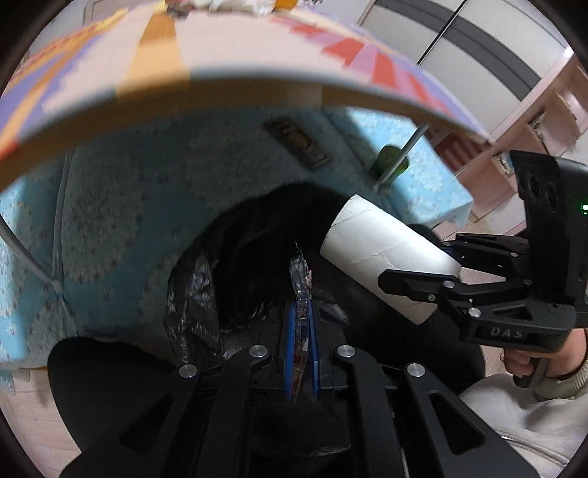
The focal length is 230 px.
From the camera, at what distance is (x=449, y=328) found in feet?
0.657

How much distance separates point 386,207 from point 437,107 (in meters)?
0.331

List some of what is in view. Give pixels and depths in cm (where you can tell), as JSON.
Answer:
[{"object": "colourful foam mat", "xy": [220, 81], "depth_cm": 5.7}, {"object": "black trash bag", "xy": [257, 257]}]

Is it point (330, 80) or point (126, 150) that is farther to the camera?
point (126, 150)

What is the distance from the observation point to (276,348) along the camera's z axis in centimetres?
8.5

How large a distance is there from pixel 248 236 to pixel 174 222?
0.199 metres

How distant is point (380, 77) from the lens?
0.401 ft

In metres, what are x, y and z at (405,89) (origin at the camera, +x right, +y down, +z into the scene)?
(0.084, -0.130, 0.132)

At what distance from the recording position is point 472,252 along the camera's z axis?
14.1cm

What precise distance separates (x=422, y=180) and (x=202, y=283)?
26.49 inches

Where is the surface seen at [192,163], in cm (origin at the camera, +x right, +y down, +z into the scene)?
(-18.2, -14.9, 33.0)

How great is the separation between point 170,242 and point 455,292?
0.326 m

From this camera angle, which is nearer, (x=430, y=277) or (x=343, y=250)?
(x=430, y=277)

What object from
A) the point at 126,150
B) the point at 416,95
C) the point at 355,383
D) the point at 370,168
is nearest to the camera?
the point at 355,383

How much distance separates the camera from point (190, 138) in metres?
0.345

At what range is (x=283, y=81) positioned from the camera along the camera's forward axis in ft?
0.225

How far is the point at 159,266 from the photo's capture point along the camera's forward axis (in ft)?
0.878

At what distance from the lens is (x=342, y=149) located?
19.84 inches
